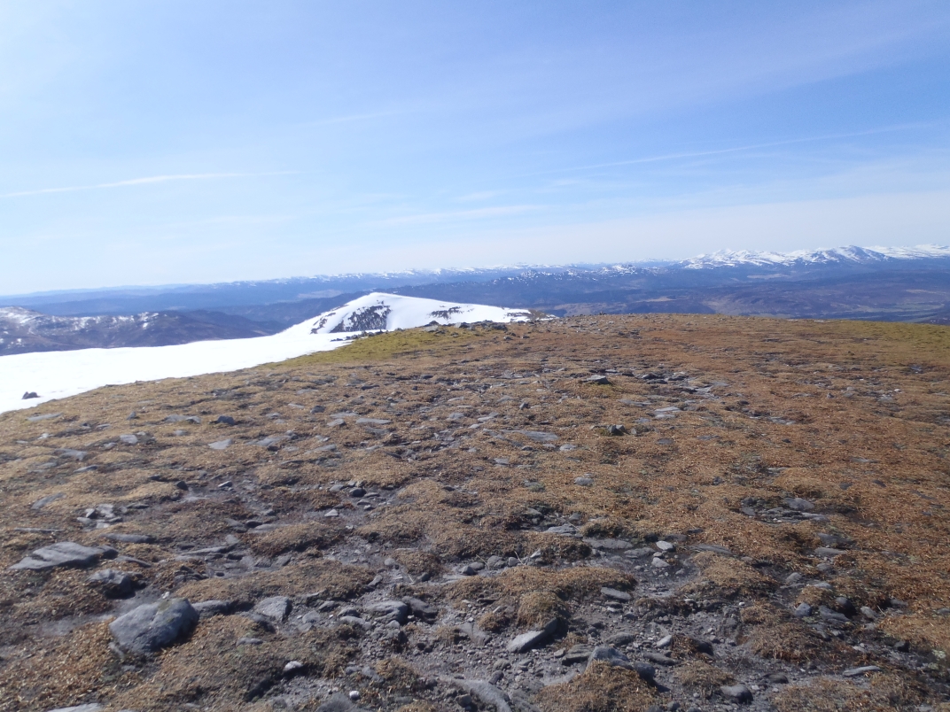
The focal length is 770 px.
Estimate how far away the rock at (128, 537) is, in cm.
546.0
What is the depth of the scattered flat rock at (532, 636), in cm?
356.7
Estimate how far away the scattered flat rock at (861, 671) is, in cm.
313.9
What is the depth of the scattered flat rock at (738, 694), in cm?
298.4
